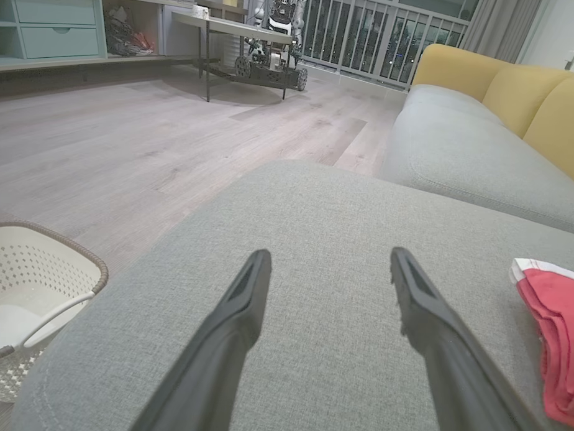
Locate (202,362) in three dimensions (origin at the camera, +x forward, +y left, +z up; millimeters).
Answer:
(66, 17, -31)

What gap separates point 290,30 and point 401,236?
8.614 feet

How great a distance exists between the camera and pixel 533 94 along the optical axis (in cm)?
133.7

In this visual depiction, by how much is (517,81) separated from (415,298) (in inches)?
84.26

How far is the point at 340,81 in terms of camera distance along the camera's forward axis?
3.393 m

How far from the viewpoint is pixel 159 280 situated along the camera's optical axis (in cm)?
27.6

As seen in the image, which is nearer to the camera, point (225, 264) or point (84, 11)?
point (225, 264)

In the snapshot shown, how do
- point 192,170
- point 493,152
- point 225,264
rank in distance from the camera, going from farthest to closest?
1. point 192,170
2. point 493,152
3. point 225,264

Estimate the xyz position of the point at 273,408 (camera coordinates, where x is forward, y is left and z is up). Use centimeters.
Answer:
(19.0, 0.8, -11.9)

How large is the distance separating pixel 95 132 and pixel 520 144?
170.8 cm

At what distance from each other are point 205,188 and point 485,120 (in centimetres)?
119.6

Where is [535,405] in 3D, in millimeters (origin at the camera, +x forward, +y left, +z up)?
(191, -175, -136)

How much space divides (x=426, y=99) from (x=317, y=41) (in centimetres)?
242.9

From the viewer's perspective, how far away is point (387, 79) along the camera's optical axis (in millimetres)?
3361

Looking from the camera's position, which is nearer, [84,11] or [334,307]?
[334,307]

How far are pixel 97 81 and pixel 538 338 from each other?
238.9cm

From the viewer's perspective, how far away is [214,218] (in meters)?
0.364

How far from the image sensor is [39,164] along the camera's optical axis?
44.32 inches

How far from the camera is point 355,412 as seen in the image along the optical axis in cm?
19.0

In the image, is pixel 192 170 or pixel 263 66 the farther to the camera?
pixel 263 66

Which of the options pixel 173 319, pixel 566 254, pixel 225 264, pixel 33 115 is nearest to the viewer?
pixel 173 319

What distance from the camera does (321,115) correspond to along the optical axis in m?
2.164

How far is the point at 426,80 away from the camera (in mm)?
2348
